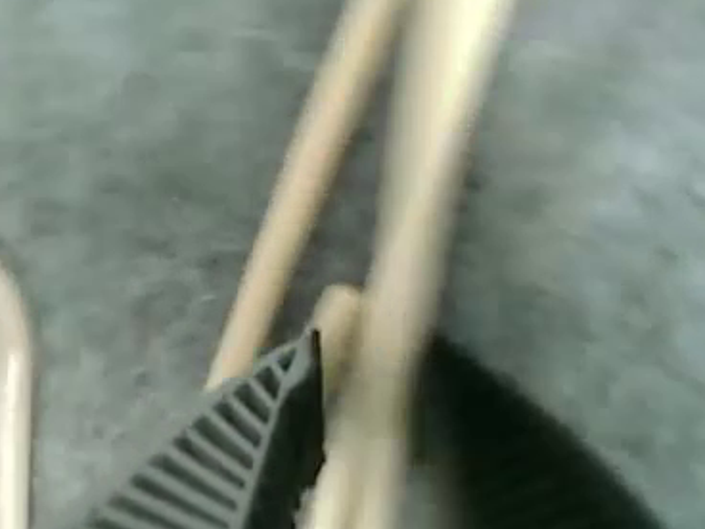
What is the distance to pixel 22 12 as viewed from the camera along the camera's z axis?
0.486ft

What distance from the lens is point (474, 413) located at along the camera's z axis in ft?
0.351

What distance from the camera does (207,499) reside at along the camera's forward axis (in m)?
0.094

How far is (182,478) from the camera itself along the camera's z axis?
97mm

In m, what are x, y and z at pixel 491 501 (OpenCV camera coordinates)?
(0.015, 0.025, 0.092)

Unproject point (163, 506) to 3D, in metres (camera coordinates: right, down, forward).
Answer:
(-0.020, 0.025, 0.093)

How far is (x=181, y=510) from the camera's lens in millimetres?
92

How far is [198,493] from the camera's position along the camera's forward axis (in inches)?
3.73

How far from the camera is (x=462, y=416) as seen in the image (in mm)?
107

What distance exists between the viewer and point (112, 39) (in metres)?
0.146

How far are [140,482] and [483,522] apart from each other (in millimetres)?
37
